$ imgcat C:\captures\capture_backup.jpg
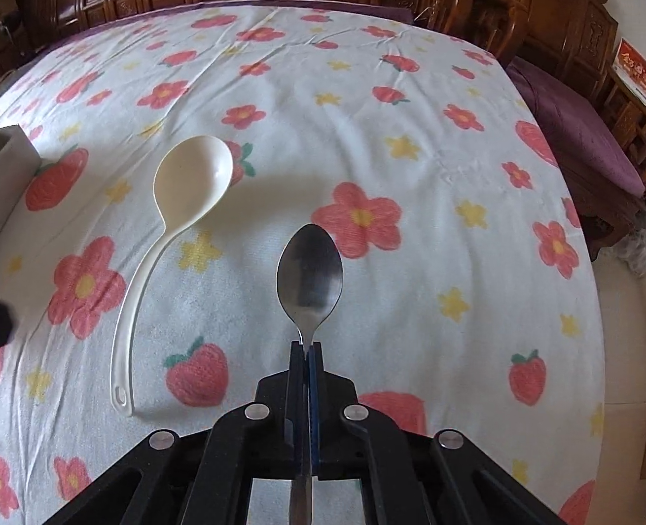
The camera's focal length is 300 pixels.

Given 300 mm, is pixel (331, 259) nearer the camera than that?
yes
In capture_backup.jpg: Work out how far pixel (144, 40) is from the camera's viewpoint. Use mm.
~341 mm
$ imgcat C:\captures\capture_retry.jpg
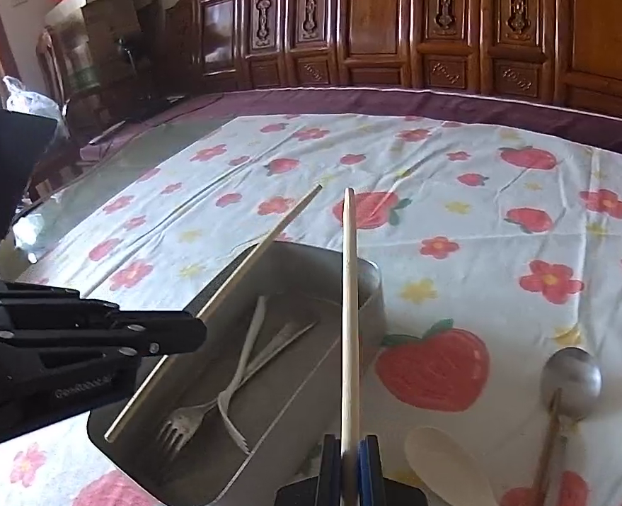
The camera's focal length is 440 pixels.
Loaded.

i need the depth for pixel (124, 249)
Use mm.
~525 mm
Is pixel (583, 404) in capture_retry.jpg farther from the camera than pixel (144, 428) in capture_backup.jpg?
yes
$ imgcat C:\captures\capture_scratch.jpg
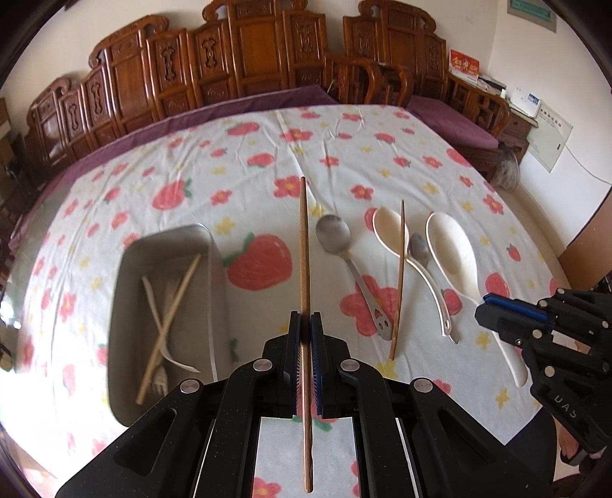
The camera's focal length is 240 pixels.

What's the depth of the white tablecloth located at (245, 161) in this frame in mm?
~395 mm
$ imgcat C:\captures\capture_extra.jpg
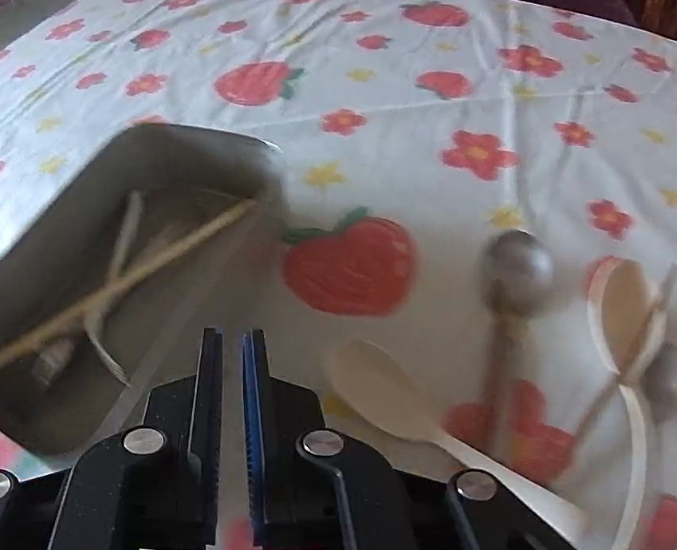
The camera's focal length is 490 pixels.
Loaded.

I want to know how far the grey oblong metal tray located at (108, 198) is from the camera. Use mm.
~294 mm
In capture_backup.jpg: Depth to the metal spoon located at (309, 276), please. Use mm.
~130 mm
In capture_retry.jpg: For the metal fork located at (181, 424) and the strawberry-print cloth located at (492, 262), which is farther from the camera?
the strawberry-print cloth
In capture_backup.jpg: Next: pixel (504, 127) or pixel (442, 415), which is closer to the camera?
pixel (442, 415)
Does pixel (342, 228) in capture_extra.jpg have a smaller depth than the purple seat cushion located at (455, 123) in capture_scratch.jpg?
yes
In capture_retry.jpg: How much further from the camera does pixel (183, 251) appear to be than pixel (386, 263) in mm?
~94 mm
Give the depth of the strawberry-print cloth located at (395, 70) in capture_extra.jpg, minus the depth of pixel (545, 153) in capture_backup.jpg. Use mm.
165 mm
